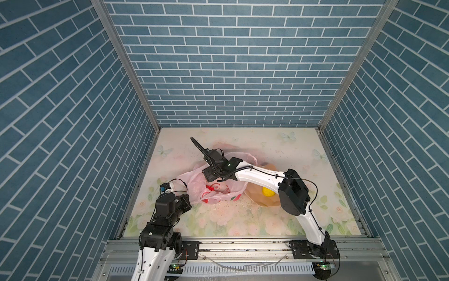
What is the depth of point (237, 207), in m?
0.879
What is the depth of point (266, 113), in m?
1.175
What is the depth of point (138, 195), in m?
0.918
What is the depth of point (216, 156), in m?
0.701
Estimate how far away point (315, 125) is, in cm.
128.1
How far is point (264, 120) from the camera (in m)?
1.221
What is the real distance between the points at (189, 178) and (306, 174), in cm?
66.3
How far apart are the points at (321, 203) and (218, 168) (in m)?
0.586
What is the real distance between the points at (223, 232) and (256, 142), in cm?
58.5
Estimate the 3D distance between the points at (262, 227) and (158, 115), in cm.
96.1
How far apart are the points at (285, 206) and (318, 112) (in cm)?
84.7
